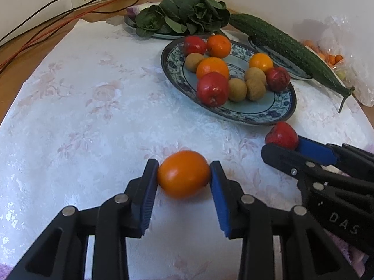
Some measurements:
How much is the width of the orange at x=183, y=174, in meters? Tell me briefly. The estimated width of the orange at x=183, y=174 is 0.033 meters.
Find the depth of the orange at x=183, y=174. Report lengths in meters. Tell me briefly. The z-distance from the camera to the orange at x=183, y=174 is 0.101 meters.
